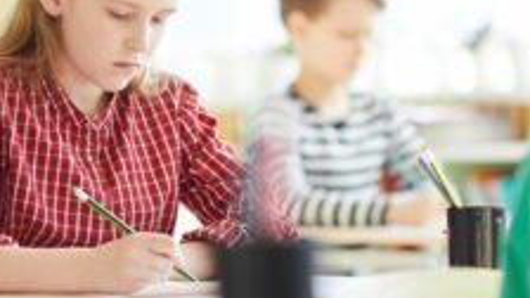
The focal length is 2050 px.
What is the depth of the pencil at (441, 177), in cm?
274.6
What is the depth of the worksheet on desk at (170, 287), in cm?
243.8
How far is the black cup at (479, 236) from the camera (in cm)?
258.2
